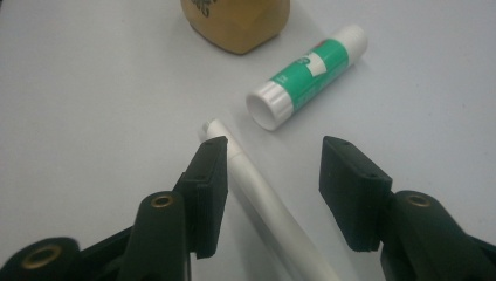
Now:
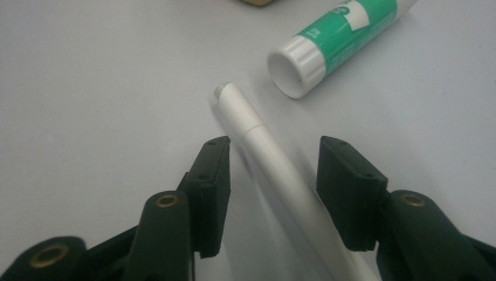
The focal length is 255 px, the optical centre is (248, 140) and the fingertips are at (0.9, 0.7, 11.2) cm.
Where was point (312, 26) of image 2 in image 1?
[281, 73]
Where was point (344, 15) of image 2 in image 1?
[306, 65]
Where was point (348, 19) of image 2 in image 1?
[309, 67]
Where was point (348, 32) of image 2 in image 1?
[309, 77]
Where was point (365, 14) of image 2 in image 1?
[322, 63]
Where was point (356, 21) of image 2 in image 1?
[315, 69]
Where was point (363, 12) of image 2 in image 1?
[320, 62]
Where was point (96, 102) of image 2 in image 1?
[99, 137]
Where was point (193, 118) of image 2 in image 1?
[184, 149]
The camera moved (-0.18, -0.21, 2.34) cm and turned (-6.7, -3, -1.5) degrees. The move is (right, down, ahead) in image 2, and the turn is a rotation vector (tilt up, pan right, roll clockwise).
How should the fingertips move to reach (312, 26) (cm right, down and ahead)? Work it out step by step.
In image 1: (281, 73)
Lens distortion: small
Corrected for the turn = (281, 73) rotated by (6.7, 3, 1.5) degrees = (298, 40)
Disparity in x = 298 - 312 = -14 px
Pixels from centre = 298 - 248 = 50 px
Depth = (focal length * move right - pixels from centre * move ahead) / disparity = (255 * (-0.18) - 50 * 2.34) / (-14) = (-45.9 - 117) / (-14) = -162.9 / (-14) = 11.6 cm
Right of the camera = (x - centre x) * depth / focal length = (312 - 248) * 11.6 / 255 = 2.9 cm
Down from the camera = (y - centre y) * depth / focal length = (26 - 140) * 11.6 / 255 = -5.2 cm
From the fingertips = (right, down, depth) - fingertips = (2.9, -5.2, 11.6) - (0.9, 0.7, 11.2) = (2.0, -5.9, 0.4) cm
Would closing now pinch that exact spot? no
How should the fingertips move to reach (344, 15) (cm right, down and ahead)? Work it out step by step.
In image 1: (306, 65)
Lens distortion: small
Corrected for the turn = (306, 65) rotated by (6.7, 3, 1.5) degrees = (326, 32)
Disparity in x = 326 - 344 = -18 px
Pixels from centre = 326 - 248 = 78 px
Depth = (focal length * move right - pixels from centre * move ahead) / disparity = (255 * (-0.18) - 78 * 2.34) / (-18) = (-45.9 - 182.52) / (-18) = -228.42 / (-18) = 12.7 cm
Right of the camera = (x - centre x) * depth / focal length = (344 - 248) * 12.7 / 255 = 4.8 cm
Down from the camera = (y - centre y) * depth / focal length = (15 - 140) * 12.7 / 255 = -6.2 cm
From the fingertips = (right, down, depth) - fingertips = (4.8, -6.2, 12.7) - (0.9, 0.7, 11.2) = (3.9, -6.9, 1.5) cm
Would closing now pinch that exact spot? no
